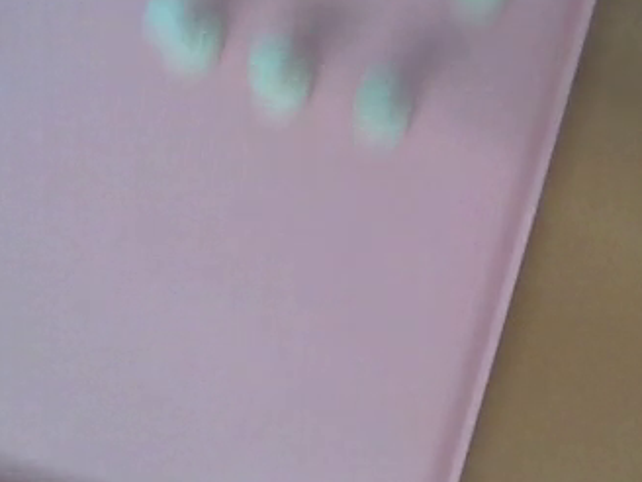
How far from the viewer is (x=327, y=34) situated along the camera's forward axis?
0.21 metres

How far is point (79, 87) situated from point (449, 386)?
0.429 ft

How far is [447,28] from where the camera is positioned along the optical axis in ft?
0.69

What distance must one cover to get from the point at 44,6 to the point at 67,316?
0.09m

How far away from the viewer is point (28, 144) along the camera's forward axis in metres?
0.22

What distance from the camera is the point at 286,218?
0.699 feet

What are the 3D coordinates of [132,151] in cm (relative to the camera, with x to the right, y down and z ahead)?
(-5.1, -2.4, 22.0)

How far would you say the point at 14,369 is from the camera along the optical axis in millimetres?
220

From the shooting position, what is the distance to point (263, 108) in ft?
0.71

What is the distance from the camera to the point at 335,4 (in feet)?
0.70

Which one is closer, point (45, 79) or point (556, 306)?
point (556, 306)

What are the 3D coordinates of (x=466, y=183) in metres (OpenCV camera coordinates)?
(0.040, -0.016, 0.207)

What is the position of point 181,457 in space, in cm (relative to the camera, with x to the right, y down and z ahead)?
(-3.8, 5.9, 21.3)

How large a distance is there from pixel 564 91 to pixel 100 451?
0.16m

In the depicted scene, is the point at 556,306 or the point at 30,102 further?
the point at 30,102

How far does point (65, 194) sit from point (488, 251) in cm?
11.7

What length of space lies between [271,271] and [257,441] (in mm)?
47

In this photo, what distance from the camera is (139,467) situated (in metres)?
0.21

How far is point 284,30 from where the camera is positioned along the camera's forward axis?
216 millimetres

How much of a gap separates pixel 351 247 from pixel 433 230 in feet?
0.07
